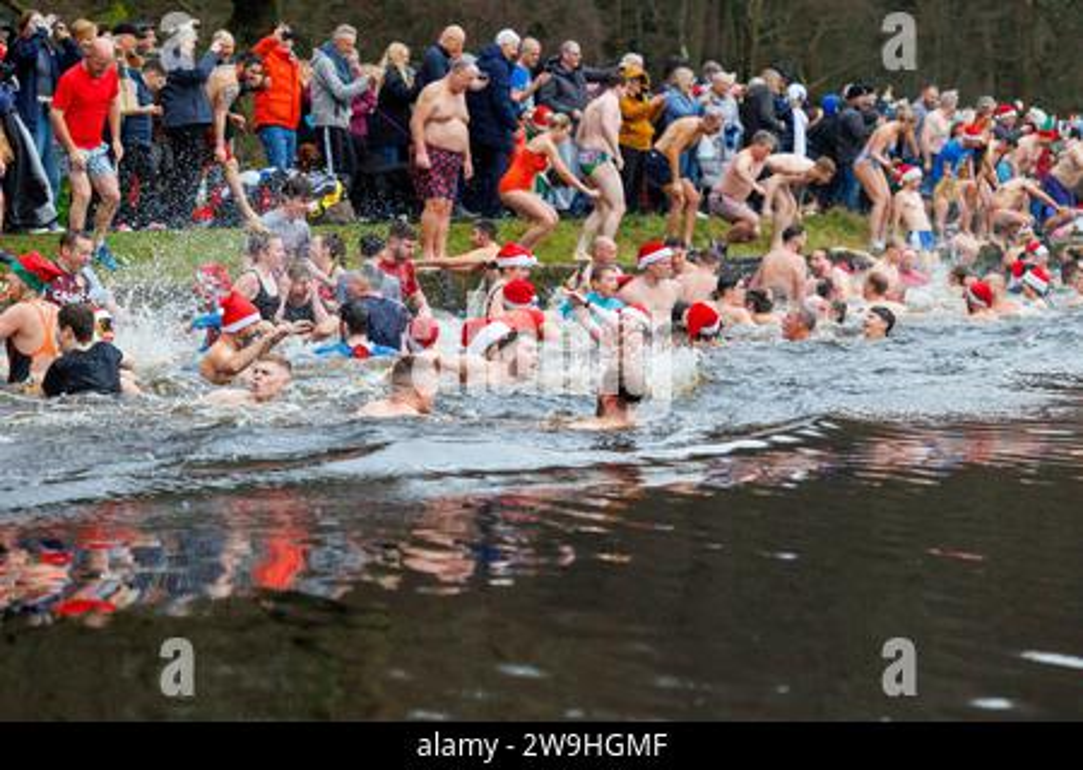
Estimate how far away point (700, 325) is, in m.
16.281
